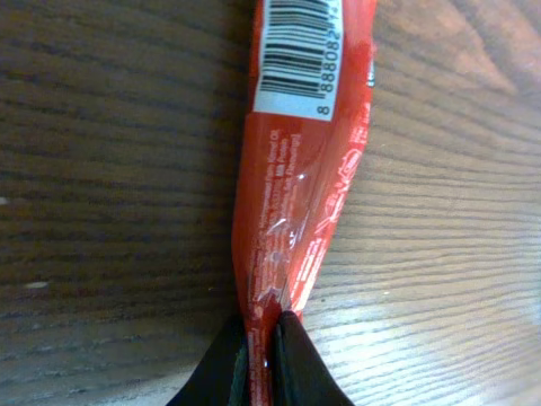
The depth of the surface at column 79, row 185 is 65 mm.
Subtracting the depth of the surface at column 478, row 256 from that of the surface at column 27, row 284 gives -97 mm.
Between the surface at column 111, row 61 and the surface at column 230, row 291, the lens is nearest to the surface at column 111, row 61.
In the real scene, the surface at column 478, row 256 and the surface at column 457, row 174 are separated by 49 mm, point to point.
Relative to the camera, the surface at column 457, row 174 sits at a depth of 134 mm.
